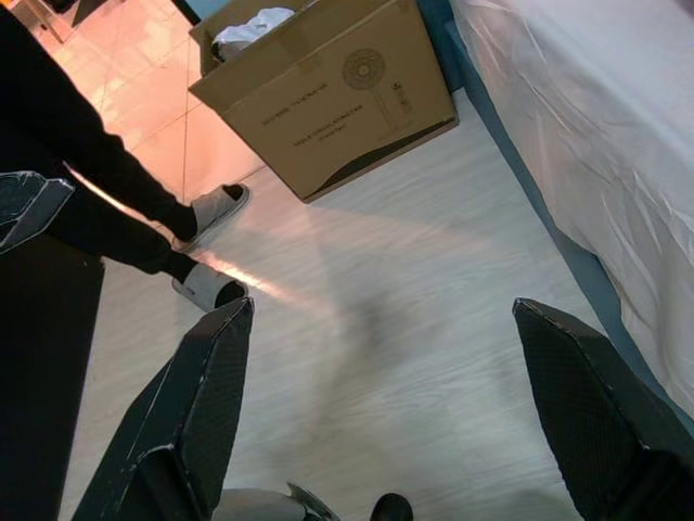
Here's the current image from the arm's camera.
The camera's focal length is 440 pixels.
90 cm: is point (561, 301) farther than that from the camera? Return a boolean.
False
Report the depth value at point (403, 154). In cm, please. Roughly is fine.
~106 cm
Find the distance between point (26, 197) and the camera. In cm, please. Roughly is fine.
~20 cm
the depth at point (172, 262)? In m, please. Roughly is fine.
~1.19 m
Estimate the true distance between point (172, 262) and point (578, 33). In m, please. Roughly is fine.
~1.07 m
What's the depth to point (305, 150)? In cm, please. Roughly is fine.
~94 cm
